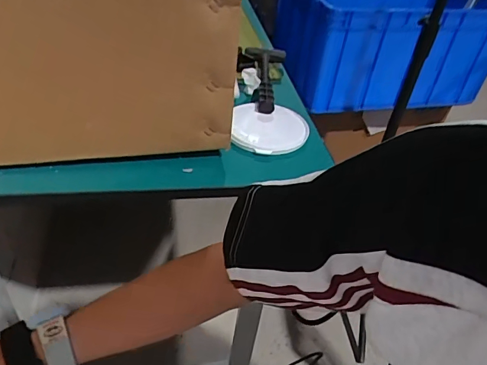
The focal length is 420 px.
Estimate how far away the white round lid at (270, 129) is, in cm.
67.8
